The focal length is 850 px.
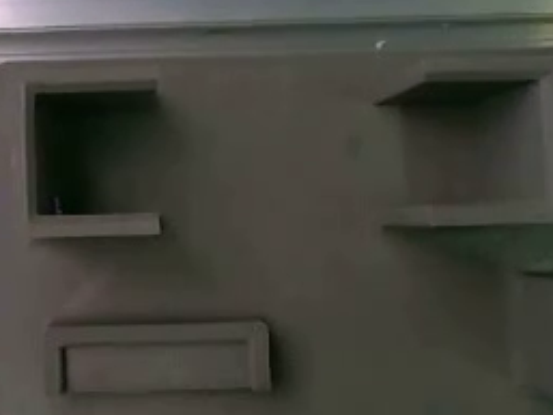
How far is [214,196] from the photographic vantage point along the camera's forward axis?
0.762 feet

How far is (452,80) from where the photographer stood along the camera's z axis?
0.209 metres

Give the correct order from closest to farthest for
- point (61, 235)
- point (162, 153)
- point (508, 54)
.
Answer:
point (61, 235) → point (162, 153) → point (508, 54)

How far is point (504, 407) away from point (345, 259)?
5.9 cm

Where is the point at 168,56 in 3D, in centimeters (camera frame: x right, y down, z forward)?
(-3.0, -4.2, 23.4)

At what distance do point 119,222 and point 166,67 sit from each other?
0.195 ft

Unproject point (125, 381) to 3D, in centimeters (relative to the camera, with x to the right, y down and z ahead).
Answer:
(-3.9, 4.5, 21.9)

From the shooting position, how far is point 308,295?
0.236m

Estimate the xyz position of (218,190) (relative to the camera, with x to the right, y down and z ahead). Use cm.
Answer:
(-1.6, -0.5, 23.3)

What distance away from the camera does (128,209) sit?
0.749 ft

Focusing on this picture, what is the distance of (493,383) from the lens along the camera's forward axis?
24.5 cm

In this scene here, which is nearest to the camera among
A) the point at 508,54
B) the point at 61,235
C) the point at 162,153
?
the point at 61,235

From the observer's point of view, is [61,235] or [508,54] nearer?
[61,235]

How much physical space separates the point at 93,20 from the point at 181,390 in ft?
0.345

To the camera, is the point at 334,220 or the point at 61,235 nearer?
the point at 61,235

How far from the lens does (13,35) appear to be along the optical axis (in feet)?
0.757

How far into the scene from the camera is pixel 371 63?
240 millimetres

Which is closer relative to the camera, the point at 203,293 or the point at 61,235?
the point at 61,235

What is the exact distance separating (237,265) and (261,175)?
1.00 inches

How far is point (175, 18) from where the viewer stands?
23.8 centimetres

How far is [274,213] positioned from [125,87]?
6.1cm

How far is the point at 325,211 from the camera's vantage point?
0.237 meters

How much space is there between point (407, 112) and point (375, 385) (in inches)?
2.93
